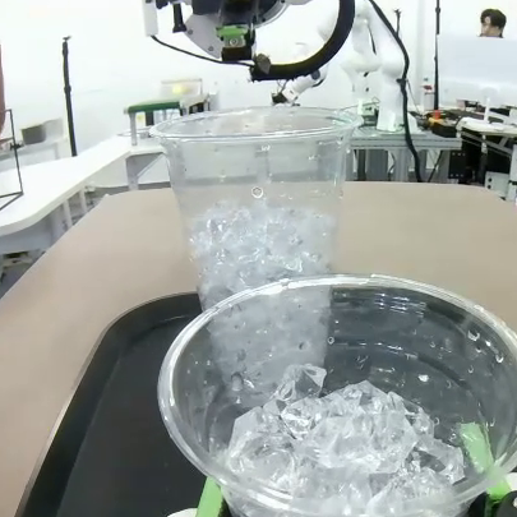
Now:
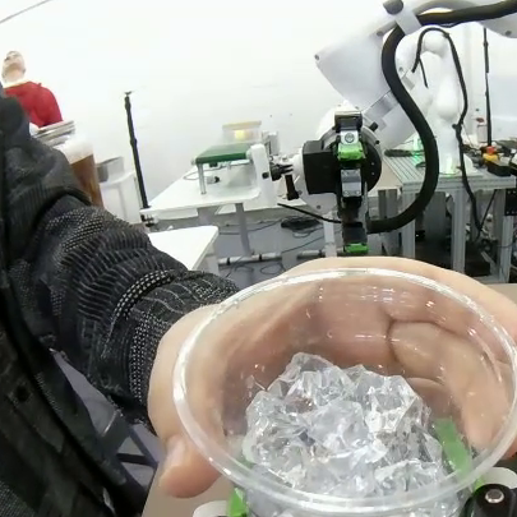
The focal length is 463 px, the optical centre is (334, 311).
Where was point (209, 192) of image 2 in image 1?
[141, 144]
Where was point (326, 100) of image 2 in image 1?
hidden
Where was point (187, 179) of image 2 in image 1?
[120, 136]
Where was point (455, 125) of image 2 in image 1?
[399, 80]
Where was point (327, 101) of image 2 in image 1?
hidden
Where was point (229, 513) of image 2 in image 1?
on the gripper
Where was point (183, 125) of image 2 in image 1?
[124, 86]
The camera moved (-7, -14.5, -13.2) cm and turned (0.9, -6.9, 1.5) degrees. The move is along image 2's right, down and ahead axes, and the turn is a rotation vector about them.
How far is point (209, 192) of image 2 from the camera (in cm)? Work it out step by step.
Same point in image 1: (141, 144)
Lens distortion: too large to triangulate
Depth by eye: about 219.9 cm
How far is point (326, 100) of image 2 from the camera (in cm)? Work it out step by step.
Same point in image 1: hidden, so can't triangulate
Depth by eye: about 304.0 cm
